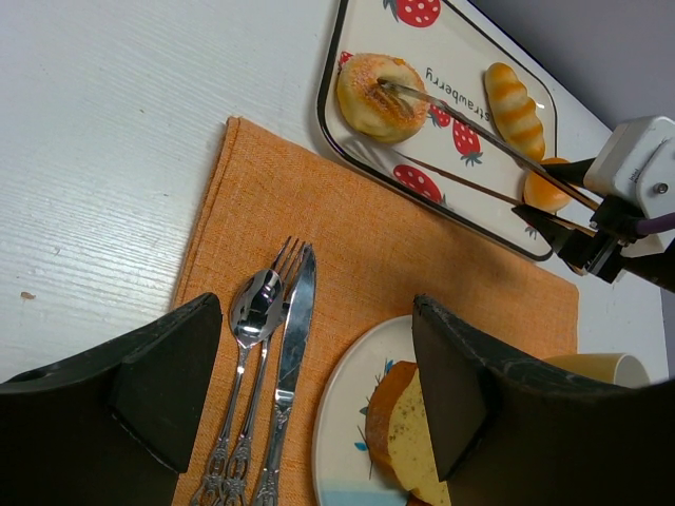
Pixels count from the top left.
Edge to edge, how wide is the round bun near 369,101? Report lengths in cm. approx. 9.2 cm
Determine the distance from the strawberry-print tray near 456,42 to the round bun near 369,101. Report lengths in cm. approx. 22.1 cm
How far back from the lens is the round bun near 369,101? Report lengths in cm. approx. 35.5 cm
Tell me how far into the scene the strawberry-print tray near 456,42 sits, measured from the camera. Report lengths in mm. approx. 495 mm
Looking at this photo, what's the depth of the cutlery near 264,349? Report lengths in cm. approx. 29.0 cm
